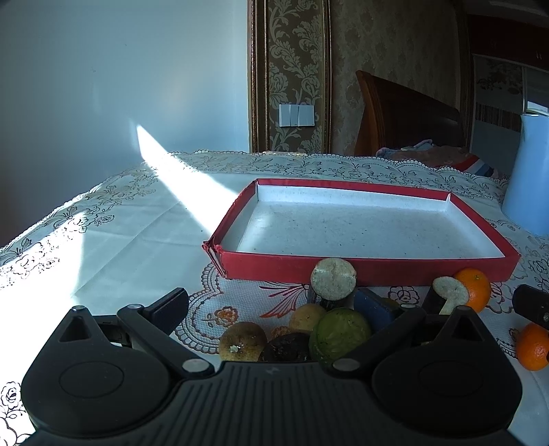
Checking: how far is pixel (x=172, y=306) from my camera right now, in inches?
Around 4.4 in
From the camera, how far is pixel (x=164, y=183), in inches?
Around 18.5 in
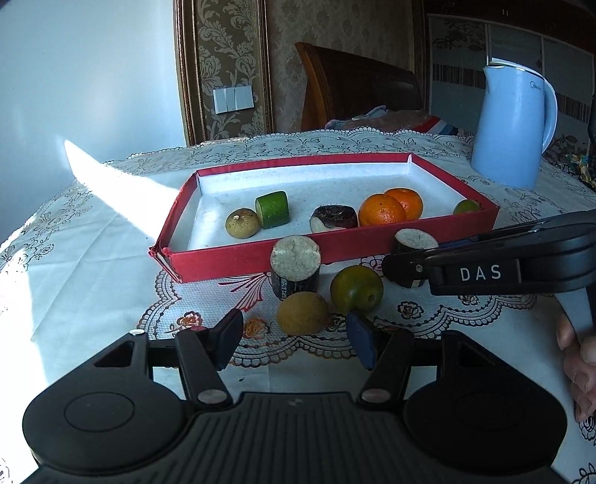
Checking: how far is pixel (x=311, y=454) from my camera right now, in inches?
Around 1.7 in
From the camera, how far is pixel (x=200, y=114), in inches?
Around 31.8 in
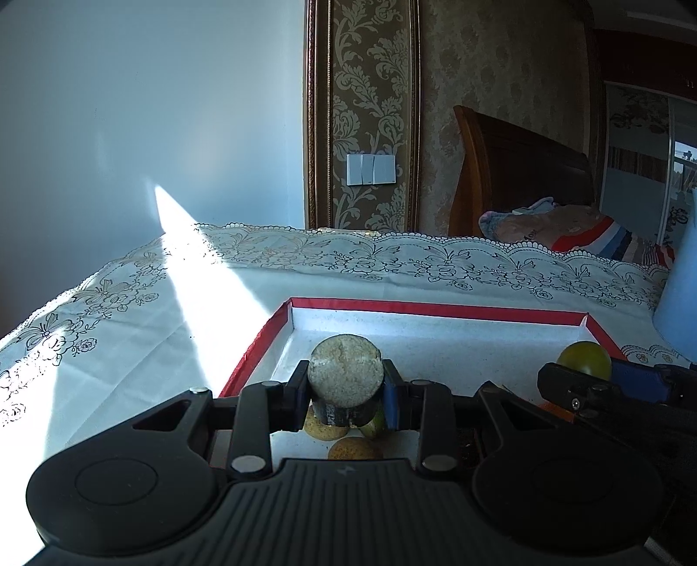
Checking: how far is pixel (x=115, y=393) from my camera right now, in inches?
Around 8.4 in
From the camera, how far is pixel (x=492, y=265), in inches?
Around 18.9 in
